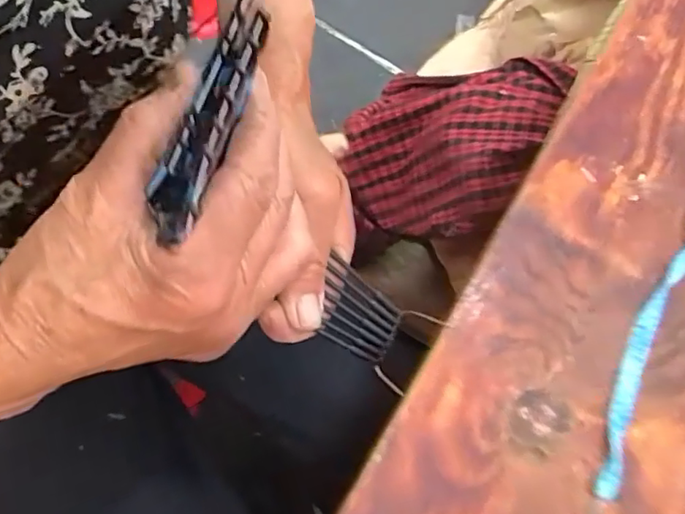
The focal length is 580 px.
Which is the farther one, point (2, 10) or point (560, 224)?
point (560, 224)

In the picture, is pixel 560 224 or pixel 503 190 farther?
pixel 503 190

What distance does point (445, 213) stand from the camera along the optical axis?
0.652m

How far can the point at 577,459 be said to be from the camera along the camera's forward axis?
0.286 m

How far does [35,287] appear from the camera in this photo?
0.194m

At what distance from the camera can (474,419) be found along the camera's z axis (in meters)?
0.284

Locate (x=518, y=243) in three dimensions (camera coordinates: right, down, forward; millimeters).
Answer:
(91, -9, 311)

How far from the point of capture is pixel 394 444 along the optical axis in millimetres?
274

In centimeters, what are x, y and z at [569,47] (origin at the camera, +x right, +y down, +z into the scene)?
(29.3, -27.5, 74.7)

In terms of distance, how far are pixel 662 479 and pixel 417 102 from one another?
50.2 cm

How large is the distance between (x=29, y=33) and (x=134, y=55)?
61 millimetres

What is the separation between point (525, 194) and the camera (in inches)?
12.71

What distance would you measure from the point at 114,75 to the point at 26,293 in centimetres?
9.7

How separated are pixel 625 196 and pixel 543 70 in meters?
0.398

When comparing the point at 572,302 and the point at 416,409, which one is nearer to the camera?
the point at 416,409

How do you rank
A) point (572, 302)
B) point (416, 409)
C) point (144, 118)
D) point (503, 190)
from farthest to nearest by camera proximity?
1. point (503, 190)
2. point (572, 302)
3. point (416, 409)
4. point (144, 118)

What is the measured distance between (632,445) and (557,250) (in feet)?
0.321

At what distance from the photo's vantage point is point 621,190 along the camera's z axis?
0.332 m

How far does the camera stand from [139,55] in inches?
9.32

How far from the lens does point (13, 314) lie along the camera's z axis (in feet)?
0.638

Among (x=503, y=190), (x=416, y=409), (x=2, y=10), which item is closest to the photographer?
(x=2, y=10)

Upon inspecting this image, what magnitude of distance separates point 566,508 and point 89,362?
8.52 inches

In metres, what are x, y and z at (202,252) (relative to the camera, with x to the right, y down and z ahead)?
(-0.047, -0.002, 0.194)
